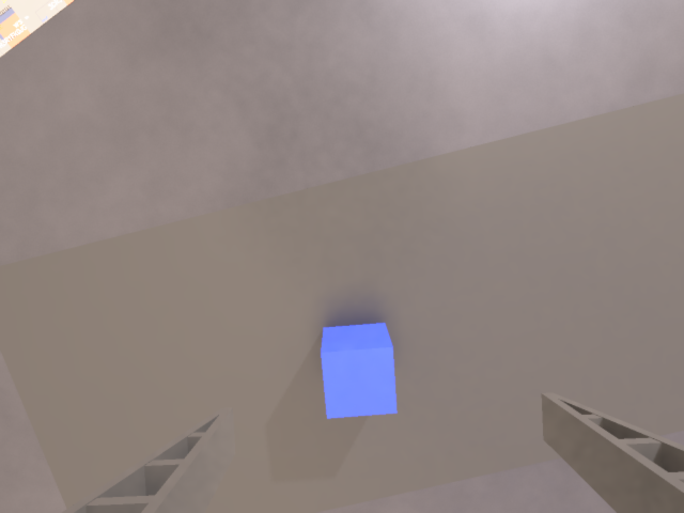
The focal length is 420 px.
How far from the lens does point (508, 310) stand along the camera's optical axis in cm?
31.8

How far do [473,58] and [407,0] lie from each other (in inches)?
2.32

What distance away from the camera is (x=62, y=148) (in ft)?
0.967

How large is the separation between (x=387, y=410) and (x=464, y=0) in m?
0.281

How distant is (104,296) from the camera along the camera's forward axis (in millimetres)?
314

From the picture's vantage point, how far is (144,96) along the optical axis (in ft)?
0.949

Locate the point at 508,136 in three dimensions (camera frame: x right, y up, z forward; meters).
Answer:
(0.118, 0.085, 0.296)

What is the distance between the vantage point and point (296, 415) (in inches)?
13.08

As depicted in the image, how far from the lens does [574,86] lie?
0.290 metres

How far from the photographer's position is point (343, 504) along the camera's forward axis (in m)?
0.347

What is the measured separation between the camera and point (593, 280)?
314 millimetres

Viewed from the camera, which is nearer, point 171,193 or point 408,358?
point 171,193

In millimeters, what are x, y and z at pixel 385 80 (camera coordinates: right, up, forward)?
(30, 122, 289)

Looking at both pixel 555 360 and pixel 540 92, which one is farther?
pixel 555 360

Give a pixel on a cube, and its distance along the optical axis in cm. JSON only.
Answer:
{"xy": [358, 371], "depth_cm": 27.5}

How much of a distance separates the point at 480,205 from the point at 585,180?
7.7cm

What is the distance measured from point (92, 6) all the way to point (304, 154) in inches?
6.69

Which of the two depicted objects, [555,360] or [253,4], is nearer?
[253,4]
